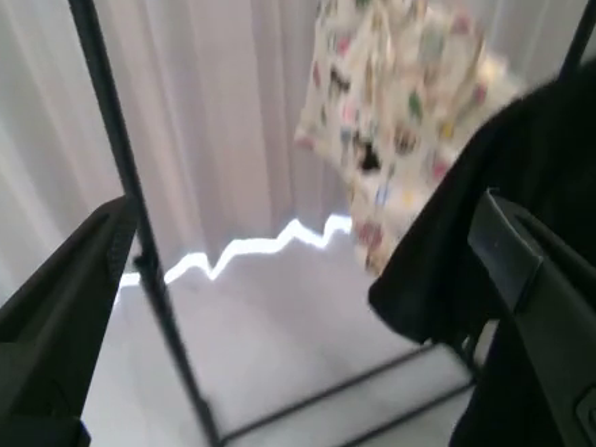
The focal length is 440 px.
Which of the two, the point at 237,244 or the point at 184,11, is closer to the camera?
the point at 184,11

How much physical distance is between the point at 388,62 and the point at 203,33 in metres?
0.723

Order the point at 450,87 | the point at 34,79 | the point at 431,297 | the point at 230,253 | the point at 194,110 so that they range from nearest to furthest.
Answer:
the point at 431,297 < the point at 450,87 < the point at 34,79 < the point at 194,110 < the point at 230,253

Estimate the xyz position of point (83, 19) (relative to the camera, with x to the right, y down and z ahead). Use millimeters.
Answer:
(-188, -179, 373)

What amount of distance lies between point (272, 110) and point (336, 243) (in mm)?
563

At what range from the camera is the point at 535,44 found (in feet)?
5.580

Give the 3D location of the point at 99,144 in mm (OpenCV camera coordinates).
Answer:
(-553, -221, 1194)

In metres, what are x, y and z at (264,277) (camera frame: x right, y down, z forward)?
(-0.118, 0.187, 1.549)

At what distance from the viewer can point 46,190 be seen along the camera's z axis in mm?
1205

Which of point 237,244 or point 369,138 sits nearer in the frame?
point 369,138

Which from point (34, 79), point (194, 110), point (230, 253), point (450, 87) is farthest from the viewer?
point (230, 253)

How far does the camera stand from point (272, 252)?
1636 millimetres

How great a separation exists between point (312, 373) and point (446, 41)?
101.0 centimetres

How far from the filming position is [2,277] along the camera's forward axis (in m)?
1.309

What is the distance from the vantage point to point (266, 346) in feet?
4.448

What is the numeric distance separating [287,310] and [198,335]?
29.7 centimetres

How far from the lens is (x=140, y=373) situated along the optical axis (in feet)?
4.185

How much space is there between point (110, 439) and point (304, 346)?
1.947 feet

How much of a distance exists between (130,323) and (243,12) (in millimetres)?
996

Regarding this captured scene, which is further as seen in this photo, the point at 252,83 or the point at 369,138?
the point at 252,83

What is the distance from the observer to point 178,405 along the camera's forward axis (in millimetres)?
1206

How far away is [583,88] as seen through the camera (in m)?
0.276

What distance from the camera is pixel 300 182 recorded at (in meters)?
1.613
